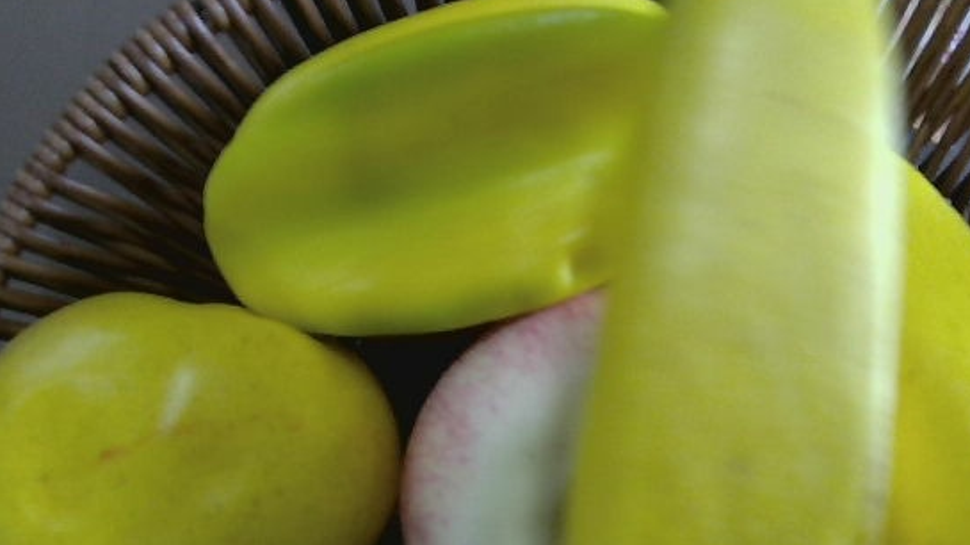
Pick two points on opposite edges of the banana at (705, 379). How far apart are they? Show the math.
Real size ~ 4.2 cm
Opposite edges: (599, 367), (895, 401)
Size in pixels = sqrt((895 - 599)**2 + (401 - 367)**2) = 298 px
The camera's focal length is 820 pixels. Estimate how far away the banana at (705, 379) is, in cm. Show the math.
Depth = focal length * real size / size in pixels = 820 * 4.2 / 298 = 11.6 cm
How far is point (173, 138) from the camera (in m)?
0.170
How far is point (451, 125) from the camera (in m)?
0.136
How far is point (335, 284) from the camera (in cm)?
14.1
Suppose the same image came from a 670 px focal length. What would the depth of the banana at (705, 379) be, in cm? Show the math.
Depth = focal length * real size / size in pixels = 670 * 4.2 / 298 = 9.4 cm
